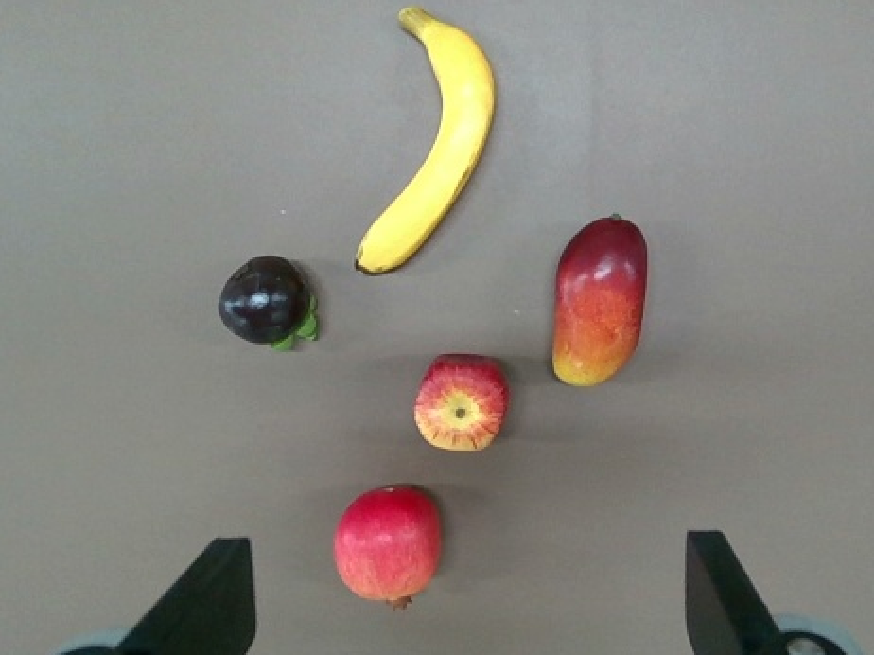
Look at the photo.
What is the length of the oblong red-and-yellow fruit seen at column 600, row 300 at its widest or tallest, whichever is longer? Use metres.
That's around 0.116 metres.
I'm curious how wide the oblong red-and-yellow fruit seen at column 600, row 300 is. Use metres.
Best guess: 0.062 metres.
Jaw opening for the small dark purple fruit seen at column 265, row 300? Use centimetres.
That'd be about 6.3 centimetres.
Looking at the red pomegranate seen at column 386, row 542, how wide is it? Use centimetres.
Maybe 7.6 centimetres.
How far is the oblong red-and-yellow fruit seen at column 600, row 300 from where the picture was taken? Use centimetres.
It's about 49.3 centimetres away.
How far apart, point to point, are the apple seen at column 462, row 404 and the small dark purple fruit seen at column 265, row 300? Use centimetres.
It's about 15.2 centimetres.
